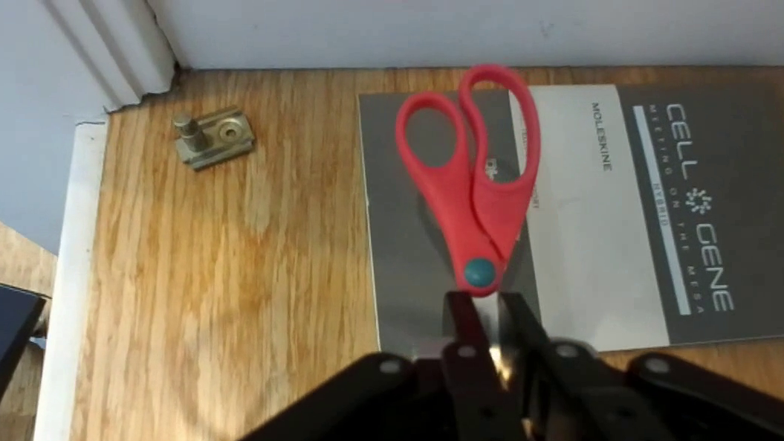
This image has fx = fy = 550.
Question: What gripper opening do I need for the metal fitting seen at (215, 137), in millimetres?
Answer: 35 mm.

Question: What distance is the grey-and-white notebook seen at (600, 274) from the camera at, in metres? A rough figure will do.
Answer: 0.25 m.

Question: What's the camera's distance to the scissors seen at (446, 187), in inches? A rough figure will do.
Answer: 7 in.

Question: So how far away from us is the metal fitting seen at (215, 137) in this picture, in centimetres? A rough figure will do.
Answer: 25 cm.

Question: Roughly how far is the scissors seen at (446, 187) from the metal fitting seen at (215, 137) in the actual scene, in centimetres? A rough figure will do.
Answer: 13 cm.

